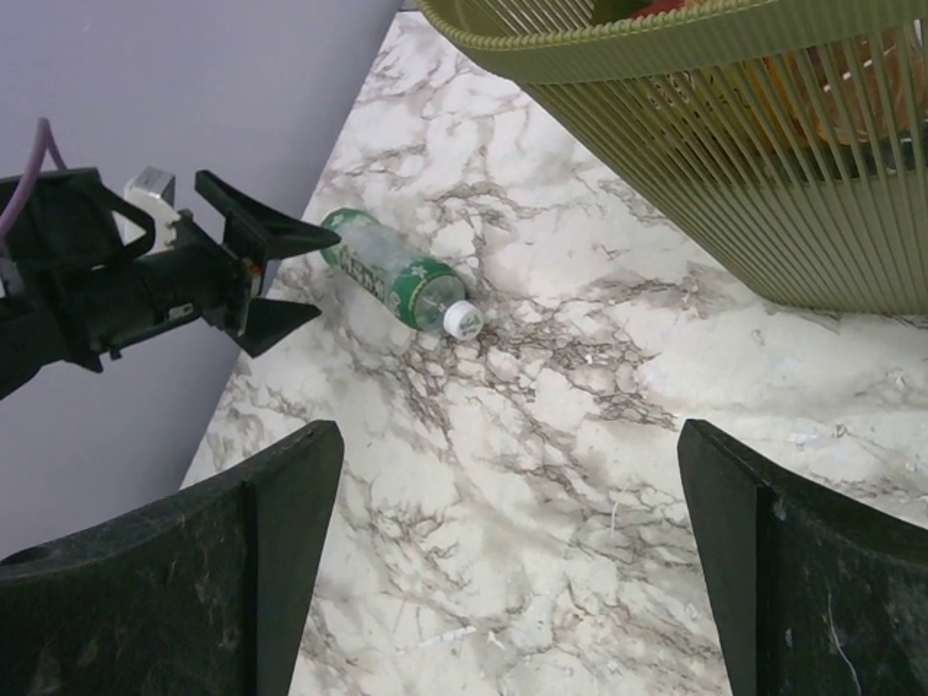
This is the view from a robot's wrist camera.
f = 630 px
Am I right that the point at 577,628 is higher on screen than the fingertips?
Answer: no
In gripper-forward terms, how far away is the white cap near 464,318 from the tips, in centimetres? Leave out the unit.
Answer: 26.8
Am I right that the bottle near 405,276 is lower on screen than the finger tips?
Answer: no
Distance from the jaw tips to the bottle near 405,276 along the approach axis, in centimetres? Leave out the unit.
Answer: 31.1
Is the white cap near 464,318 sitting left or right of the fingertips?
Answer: left
